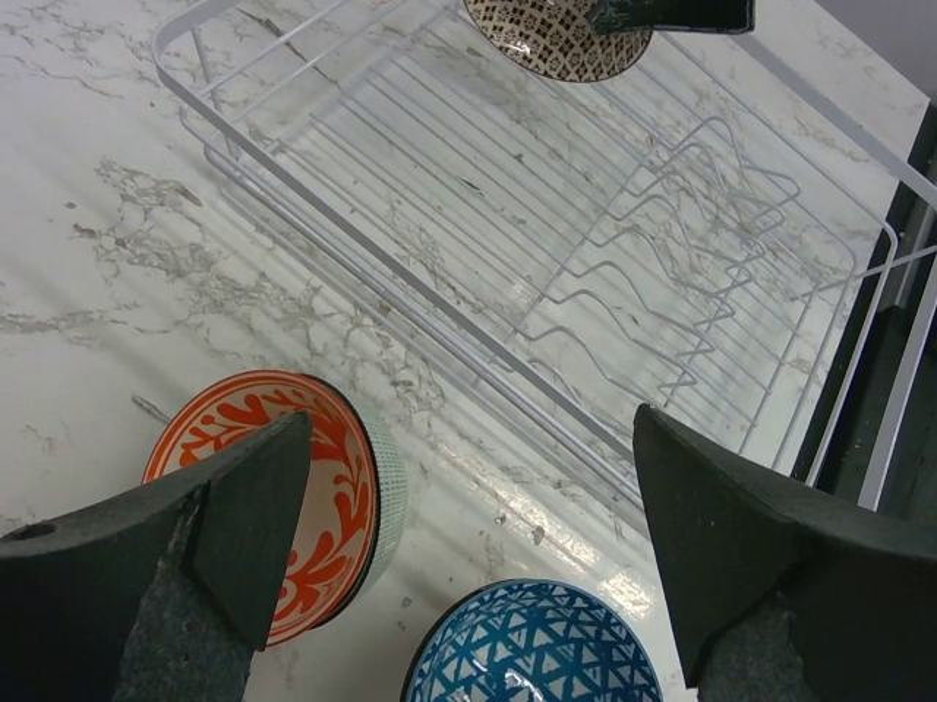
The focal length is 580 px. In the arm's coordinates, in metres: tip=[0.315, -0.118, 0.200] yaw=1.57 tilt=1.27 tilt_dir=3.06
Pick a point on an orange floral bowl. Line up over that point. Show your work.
Orange floral bowl: pixel (349, 530)
Going straight down, the gripper lands at: (388, 507)
Offset right in the picture ≈ -0.023 m
Offset up in the picture ≈ -0.017 m
Picture right, in the arm's axes = (cos(yaw), sin(yaw)) = (cos(1.57), sin(1.57)) = (0.001, 1.000)
Picture up, in the arm's axes = (-sin(yaw), cos(yaw)) = (-1.000, 0.001)
Move = offset right * picture right + offset up * picture up = -0.023 * (0.001, 1.000) + (-0.017) * (-1.000, 0.001) = (0.017, -0.023) m
New position = tip + move = (0.315, -0.118) + (0.017, -0.023) = (0.332, -0.141) m
Distance to move = sqrt(0.017^2 + (-0.023)^2) = 0.029 m
Lined up before the move (within 0.02 m)? 0.029 >= 0.02, so no
